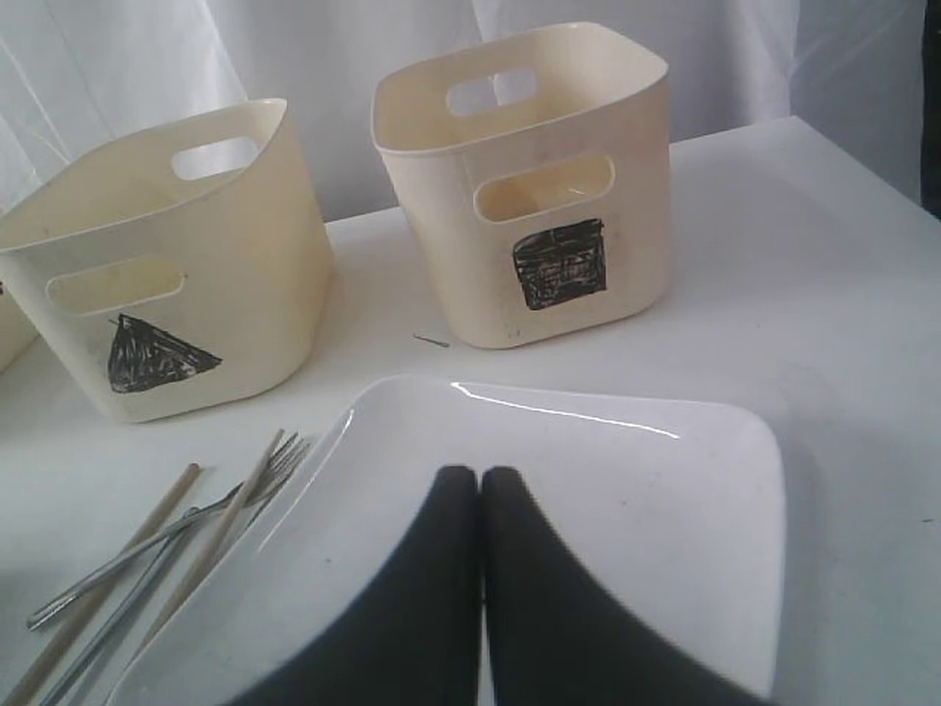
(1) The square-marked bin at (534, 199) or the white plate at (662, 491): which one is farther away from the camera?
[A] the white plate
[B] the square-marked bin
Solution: B
